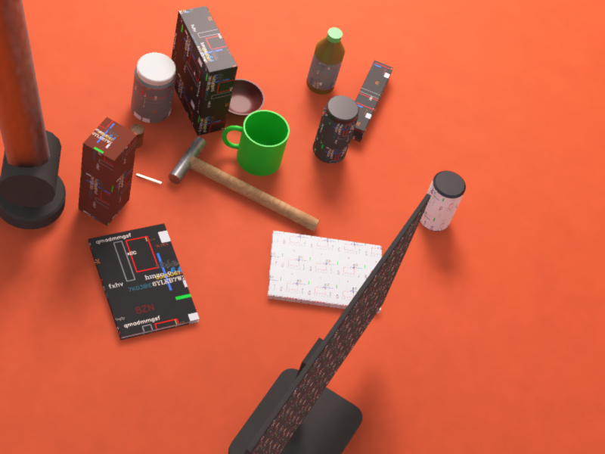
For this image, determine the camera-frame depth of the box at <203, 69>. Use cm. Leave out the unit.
256
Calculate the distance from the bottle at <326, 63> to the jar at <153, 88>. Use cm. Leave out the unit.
37
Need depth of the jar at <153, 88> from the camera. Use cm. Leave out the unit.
259
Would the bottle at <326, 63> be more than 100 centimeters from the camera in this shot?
yes
